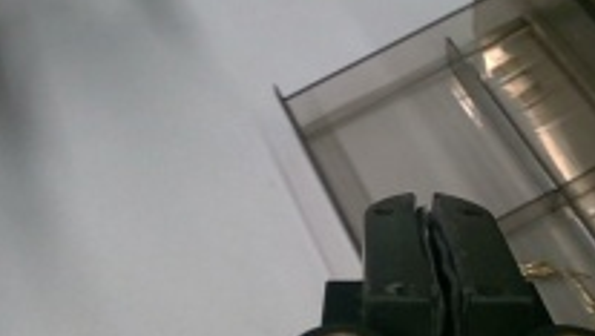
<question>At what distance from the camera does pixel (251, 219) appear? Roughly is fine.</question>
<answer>Roughly 24cm</answer>
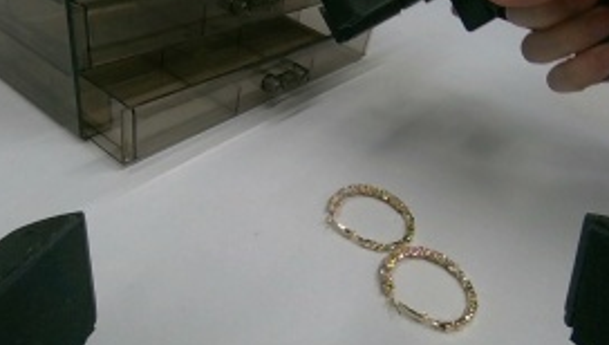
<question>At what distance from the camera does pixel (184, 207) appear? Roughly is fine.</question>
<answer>Roughly 22cm</answer>
